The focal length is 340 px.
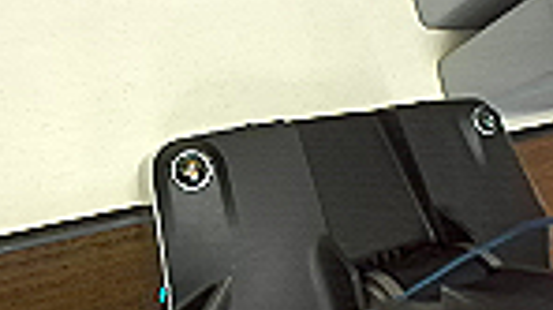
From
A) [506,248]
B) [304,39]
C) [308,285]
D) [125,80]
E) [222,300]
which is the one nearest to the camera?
[222,300]

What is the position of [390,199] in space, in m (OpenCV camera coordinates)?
(0.187, 0.074, 0.559)

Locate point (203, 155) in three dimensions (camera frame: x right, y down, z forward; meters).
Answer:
(-0.101, 0.000, 0.471)

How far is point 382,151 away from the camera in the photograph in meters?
0.597

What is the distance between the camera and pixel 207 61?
2.668ft

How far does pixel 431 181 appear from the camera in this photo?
559 mm

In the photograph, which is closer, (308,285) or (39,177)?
(308,285)

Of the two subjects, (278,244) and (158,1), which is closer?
(278,244)

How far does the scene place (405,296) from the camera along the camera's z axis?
34.4 centimetres

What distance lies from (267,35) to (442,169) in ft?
1.789

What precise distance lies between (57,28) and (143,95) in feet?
0.794

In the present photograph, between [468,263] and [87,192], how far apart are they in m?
0.668

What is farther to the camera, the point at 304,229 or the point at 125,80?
the point at 125,80

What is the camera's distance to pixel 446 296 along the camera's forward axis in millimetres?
147

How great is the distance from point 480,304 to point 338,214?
15.66 inches

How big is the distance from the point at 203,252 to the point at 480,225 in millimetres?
451

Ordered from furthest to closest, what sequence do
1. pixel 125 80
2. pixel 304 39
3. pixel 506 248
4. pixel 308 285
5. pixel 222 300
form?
pixel 304 39, pixel 125 80, pixel 506 248, pixel 308 285, pixel 222 300

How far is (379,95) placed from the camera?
3.009ft

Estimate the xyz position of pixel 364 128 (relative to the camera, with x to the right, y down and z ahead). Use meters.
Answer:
(0.158, -0.047, 0.608)

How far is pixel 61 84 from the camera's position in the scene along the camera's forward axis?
2.369 ft

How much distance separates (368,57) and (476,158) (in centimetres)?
44.1

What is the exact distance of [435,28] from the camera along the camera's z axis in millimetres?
984

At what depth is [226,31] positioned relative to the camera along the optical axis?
846mm
